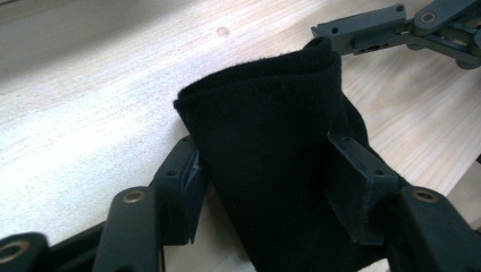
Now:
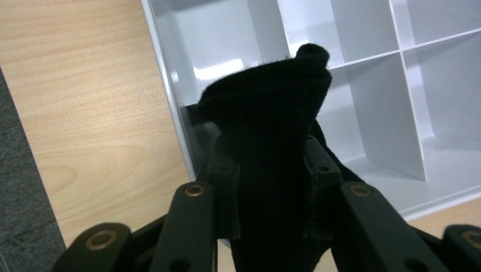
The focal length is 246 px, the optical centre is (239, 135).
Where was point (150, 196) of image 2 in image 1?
out of view
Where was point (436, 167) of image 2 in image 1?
out of view
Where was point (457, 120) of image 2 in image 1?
out of view
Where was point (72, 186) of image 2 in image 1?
out of view
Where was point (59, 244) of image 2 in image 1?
out of view
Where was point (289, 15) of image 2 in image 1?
out of view
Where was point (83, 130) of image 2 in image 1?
out of view
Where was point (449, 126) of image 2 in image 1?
out of view
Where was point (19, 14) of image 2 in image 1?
out of view
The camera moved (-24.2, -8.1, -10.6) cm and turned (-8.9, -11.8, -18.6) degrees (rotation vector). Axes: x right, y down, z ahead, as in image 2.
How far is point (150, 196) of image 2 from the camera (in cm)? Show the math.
Match in image 1: out of view, so can't triangulate
Depth ≈ 17.5 cm
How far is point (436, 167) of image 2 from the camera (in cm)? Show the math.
Match in image 1: out of view, so can't triangulate
Depth ≈ 15.4 cm
